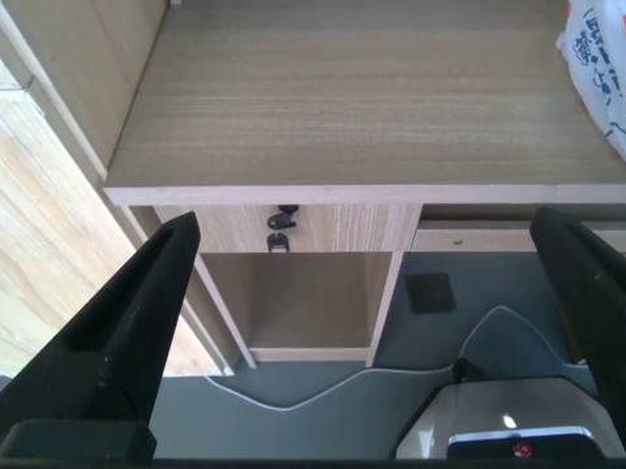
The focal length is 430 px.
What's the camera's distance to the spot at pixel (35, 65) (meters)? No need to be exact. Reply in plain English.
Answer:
Along the camera's viewing axis, the spot at pixel (35, 65) is 0.33 meters out.
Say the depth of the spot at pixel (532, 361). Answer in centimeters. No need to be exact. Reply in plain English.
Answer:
The z-distance from the camera to the spot at pixel (532, 361) is 101 centimeters.
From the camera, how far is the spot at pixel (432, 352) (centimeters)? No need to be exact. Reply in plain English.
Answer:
The range from the camera to the spot at pixel (432, 352) is 103 centimeters.
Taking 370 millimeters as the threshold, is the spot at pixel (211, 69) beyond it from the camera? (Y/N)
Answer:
Y
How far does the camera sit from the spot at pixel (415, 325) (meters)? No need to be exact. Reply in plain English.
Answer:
The distance from the camera to the spot at pixel (415, 325) is 1.07 meters.
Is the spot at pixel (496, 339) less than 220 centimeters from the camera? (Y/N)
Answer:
Y
